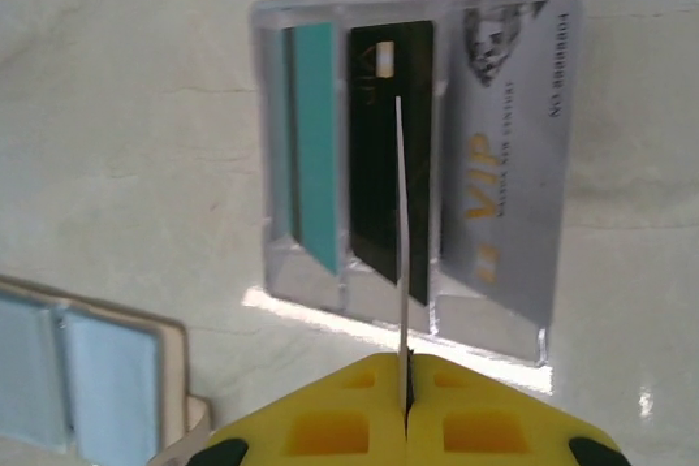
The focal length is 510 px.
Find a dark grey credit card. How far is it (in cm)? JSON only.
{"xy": [391, 55], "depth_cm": 14.8}
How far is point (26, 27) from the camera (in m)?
0.248
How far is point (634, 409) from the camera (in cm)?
20.6
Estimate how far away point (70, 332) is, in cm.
27.6
